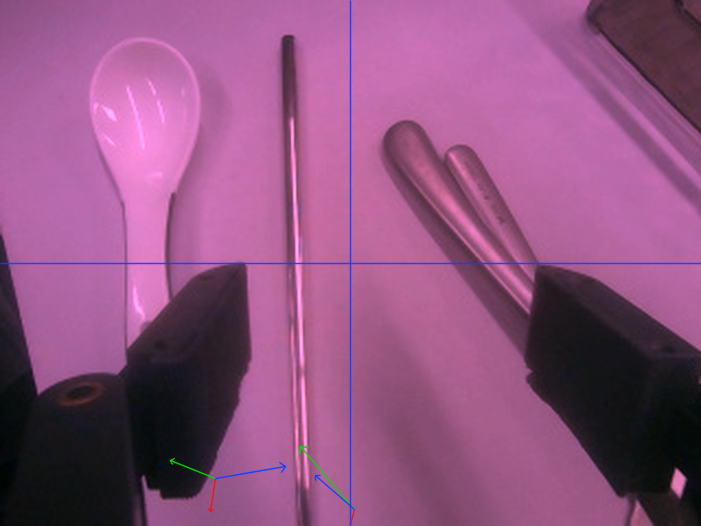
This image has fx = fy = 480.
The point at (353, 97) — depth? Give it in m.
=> 0.201 meters, roughly.
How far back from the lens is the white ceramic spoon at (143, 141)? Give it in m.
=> 0.178 meters, roughly.
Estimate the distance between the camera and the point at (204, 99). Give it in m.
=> It's 0.201 meters away.
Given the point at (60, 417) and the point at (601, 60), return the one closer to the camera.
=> That would be the point at (60, 417).
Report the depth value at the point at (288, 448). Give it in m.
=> 0.148 meters or so.
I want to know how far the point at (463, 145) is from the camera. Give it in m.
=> Roughly 0.189 meters.
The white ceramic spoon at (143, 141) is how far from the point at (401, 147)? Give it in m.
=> I get 0.099 meters.
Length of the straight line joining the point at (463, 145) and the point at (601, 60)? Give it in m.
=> My estimate is 0.079 meters.
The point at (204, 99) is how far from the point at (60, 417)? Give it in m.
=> approx 0.168 meters
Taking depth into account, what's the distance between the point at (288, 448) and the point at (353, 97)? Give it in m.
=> Just about 0.139 meters.
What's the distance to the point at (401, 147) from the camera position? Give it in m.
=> The depth is 0.188 meters.
